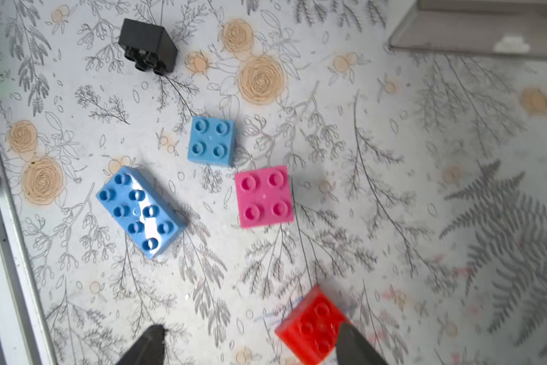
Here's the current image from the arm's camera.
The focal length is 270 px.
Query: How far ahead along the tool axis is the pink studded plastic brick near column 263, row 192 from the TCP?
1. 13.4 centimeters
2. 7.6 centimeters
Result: 2
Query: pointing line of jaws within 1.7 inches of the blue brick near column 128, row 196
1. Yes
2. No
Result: 2
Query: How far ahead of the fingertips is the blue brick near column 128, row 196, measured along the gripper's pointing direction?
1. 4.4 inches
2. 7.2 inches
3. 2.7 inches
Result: 1
